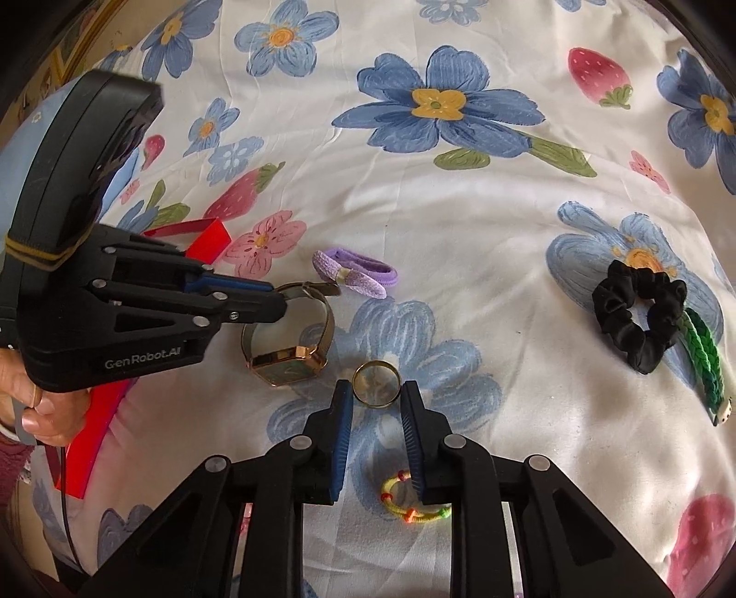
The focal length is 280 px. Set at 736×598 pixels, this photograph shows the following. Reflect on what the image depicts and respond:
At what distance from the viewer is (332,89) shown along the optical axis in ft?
1.110

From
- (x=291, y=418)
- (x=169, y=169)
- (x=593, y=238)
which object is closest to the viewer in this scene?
(x=291, y=418)

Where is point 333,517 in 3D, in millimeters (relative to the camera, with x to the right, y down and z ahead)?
(-17, 85, 97)

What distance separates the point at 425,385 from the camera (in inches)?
5.00

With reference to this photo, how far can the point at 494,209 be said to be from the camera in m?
0.182

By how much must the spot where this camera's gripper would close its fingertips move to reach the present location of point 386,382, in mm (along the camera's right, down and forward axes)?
(5, -5, 3)

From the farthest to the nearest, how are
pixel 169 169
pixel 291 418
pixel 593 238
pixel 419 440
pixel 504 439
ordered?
pixel 169 169
pixel 593 238
pixel 291 418
pixel 504 439
pixel 419 440

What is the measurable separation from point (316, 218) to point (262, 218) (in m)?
0.065

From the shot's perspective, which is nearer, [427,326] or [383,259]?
[427,326]

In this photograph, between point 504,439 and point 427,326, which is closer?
point 504,439

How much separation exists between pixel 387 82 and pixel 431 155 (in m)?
0.210

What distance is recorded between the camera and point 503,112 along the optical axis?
26.7 centimetres

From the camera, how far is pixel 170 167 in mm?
401

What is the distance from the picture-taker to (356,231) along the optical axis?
189 millimetres

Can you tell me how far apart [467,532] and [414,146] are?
12.20 inches

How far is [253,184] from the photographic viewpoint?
285 mm

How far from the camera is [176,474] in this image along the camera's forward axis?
0.110 meters

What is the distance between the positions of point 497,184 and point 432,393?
17.9cm

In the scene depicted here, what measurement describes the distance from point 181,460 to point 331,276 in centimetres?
13.9

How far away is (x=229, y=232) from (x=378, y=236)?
0.162 meters

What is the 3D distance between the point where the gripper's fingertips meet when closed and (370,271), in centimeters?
6.3

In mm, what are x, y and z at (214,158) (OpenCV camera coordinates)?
(-260, -255, 356)

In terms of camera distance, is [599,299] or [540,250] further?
[540,250]

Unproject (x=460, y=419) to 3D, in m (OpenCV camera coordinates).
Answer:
(0.038, 0.046, 0.115)

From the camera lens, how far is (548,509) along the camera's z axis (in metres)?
0.047

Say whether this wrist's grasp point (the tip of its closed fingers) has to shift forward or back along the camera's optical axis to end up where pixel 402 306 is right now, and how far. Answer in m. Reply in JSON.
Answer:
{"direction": "forward", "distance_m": 0.023}

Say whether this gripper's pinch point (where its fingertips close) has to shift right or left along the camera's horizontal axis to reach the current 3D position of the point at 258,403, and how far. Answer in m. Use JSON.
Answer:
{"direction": "left", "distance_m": 0.062}
